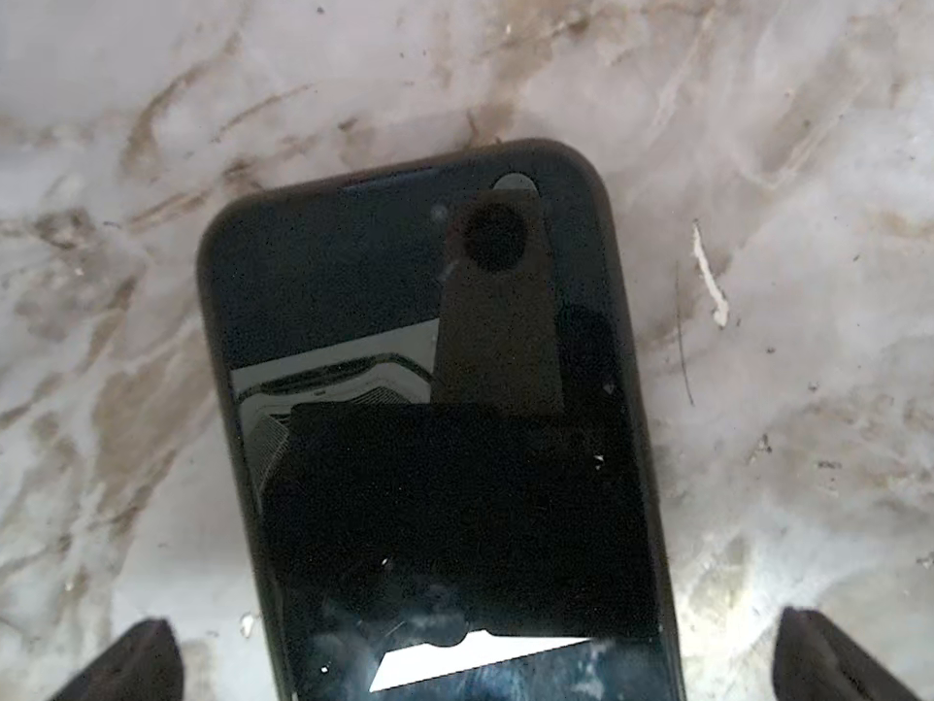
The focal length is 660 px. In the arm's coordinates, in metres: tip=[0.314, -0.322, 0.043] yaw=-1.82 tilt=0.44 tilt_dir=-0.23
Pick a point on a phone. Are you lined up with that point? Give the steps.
Phone: at (411, 298)
Where the gripper would land: (474, 580)
Gap right in the picture ≈ -0.011 m
Gap up in the picture ≈ 0.049 m
Picture right, in the arm's axes = (cos(yaw), sin(yaw)) = (cos(-1.82), sin(-1.82)) = (-0.247, -0.969)
Picture up, in the arm's axes = (-sin(yaw), cos(yaw)) = (0.969, -0.247)
Move = gap right × picture right + gap up × picture up = -0.011 × (-0.247, -0.969) + 0.049 × (0.969, -0.247) = (0.050, -0.001) m
Target = tip + move = (0.314, -0.322) + (0.050, -0.001) = (0.364, -0.323) m
Length of the move = √(0.050² + (-0.001)²) = 0.050 m
Lined up (within 0.02 m)? 0.050 ≥ 0.02, so no
